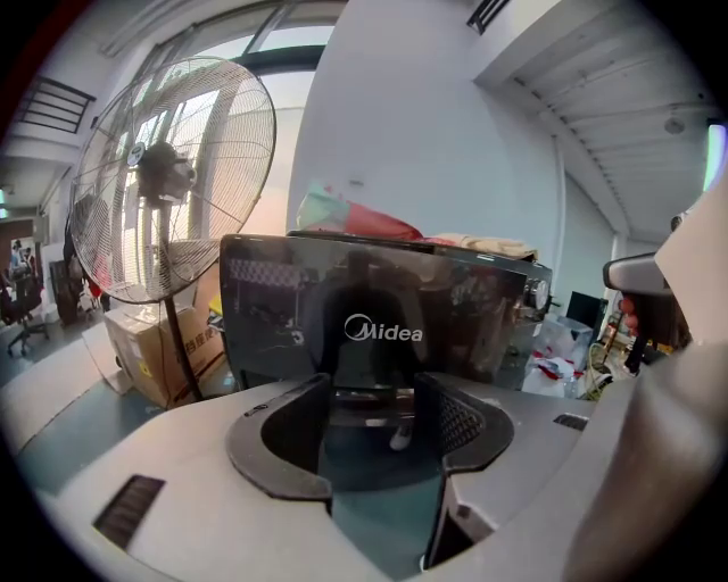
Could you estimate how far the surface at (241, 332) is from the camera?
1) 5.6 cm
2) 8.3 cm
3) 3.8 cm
2

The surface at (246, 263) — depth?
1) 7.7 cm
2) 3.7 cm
1

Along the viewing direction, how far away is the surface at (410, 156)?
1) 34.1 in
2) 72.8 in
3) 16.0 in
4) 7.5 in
1

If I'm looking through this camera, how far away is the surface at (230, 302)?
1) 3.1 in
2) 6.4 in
1

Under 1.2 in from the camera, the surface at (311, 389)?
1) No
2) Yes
1

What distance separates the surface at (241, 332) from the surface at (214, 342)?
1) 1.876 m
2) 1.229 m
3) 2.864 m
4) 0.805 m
2

